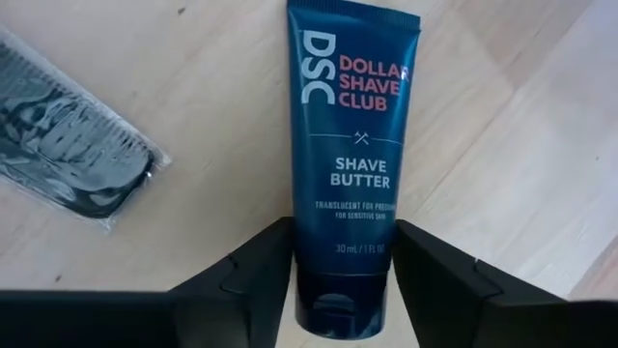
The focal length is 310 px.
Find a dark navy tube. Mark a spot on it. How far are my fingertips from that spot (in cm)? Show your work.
Where the fingertips would meet: at (340, 231), depth ≈ 11.0 cm
Dark navy tube: at (352, 39), depth ≈ 8.5 cm
Ahead = object depth − fingertip depth = 8.5 − 11.0 = -2.5 cm
Right of the fingertips ≈ 0.1 cm
Down from the fingertips ≈ -5.6 cm
Distance = √(ahead² + right² + down²) = √((-2.5)² + 0.1² + (-5.6)²) = 6.1 cm
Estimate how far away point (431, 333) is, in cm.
7.7
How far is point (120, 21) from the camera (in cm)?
8.2
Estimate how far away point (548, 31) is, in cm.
11.4
